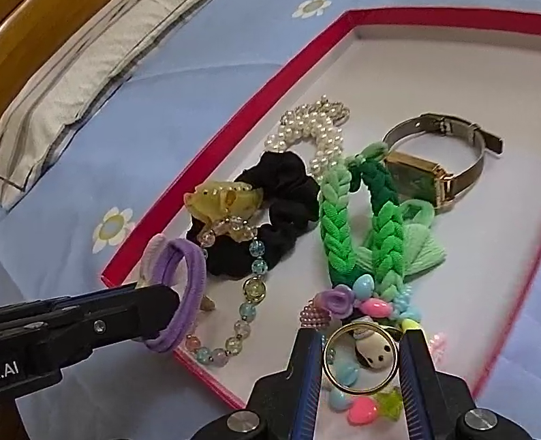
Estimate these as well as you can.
the depth at the point at (x=69, y=161)? Reply in plain English.

The picture puts the point at (x=69, y=161) at a depth of 48 centimeters.

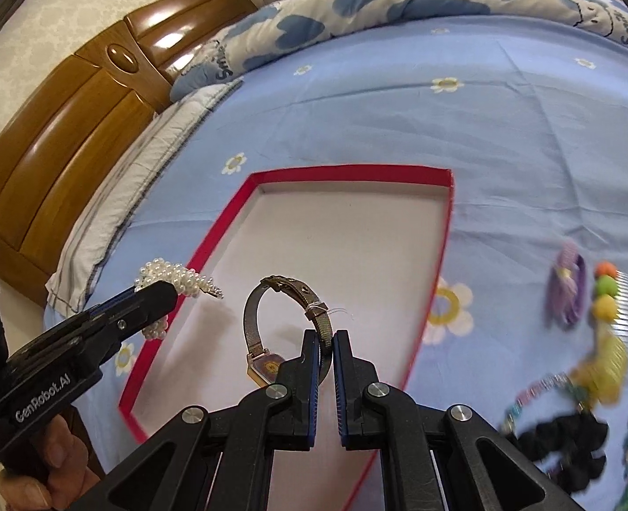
the depth at the point at (x=187, y=175)? Reply in plain English.

The picture puts the point at (x=187, y=175) at a depth of 45 centimeters.

